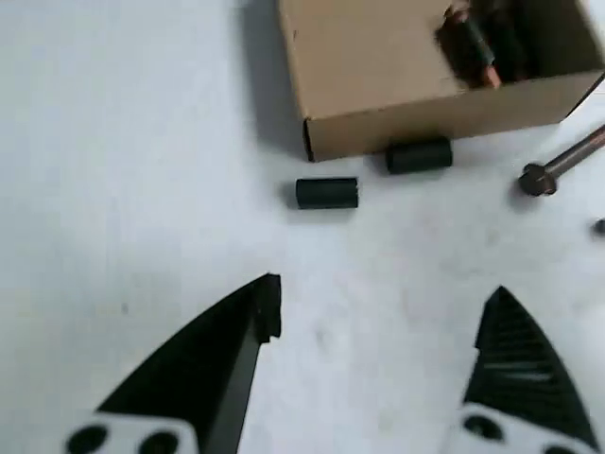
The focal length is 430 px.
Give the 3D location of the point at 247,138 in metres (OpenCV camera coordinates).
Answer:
(-0.035, -0.055, 0.267)

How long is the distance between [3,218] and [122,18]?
0.162 metres

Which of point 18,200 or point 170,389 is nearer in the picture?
point 170,389

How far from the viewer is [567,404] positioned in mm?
78

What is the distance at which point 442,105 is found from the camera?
0.217 meters

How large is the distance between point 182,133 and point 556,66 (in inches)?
8.66

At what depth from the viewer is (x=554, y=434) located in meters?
0.071

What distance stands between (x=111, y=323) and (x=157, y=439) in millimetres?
180

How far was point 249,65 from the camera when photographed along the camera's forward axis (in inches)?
11.27

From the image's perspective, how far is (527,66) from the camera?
25.5 centimetres

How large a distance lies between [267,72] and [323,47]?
0.143 ft

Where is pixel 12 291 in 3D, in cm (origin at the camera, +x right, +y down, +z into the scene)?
(-16.6, 3.7, 24.5)

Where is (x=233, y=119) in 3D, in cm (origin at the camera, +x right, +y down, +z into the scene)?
(-4.4, -6.8, 27.2)

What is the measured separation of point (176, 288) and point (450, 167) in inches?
6.75

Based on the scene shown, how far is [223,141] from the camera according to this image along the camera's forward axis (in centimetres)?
26.7

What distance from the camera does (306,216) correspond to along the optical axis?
246mm

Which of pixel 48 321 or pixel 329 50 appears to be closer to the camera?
pixel 48 321

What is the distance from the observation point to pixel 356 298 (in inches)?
8.93

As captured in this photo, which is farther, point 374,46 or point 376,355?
point 374,46

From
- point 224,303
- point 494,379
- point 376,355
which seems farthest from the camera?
point 376,355

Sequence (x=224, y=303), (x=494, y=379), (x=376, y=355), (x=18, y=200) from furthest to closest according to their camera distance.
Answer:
(x=18, y=200)
(x=376, y=355)
(x=224, y=303)
(x=494, y=379)

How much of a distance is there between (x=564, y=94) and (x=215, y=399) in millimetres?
229

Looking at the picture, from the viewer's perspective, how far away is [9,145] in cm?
27.9
